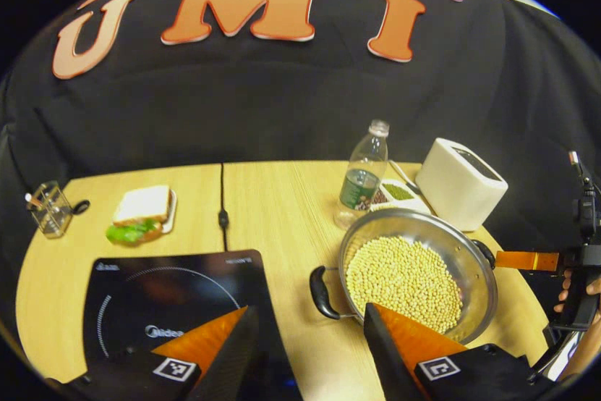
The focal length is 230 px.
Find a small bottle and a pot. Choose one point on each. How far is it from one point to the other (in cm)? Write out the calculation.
Small bottle: at (371, 153), depth ≈ 33.6 cm
Pot: at (467, 255), depth ≈ 33.8 cm
Gap in the image plane ≈ 27.6 cm
Depth gap = 33.8 - 33.6 = 0.2 cm
Straight-line distance = √(gap in the image plane² + depth gap²) = √(27.6² + 0.2²) = 27.6 cm
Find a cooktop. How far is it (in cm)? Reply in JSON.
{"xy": [155, 295], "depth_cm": 23.8}
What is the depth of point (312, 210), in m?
0.459
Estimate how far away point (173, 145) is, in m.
0.521
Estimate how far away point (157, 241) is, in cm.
34.1
